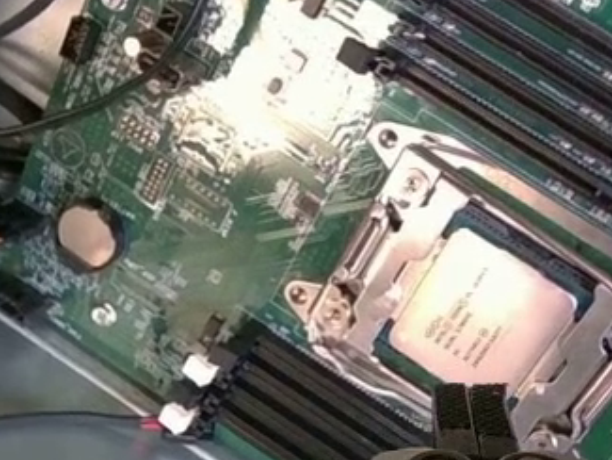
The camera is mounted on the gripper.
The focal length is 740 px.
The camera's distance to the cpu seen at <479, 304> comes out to 8in.
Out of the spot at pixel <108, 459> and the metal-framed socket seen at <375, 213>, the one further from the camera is the spot at pixel <108, 459>.
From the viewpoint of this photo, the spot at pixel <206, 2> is 7in away.
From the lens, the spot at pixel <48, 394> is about 9in away.
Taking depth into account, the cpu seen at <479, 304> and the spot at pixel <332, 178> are 2in apart.
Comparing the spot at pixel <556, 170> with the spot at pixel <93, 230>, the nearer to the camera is the spot at pixel <556, 170>.
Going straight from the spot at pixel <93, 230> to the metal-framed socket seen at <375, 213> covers 4in.
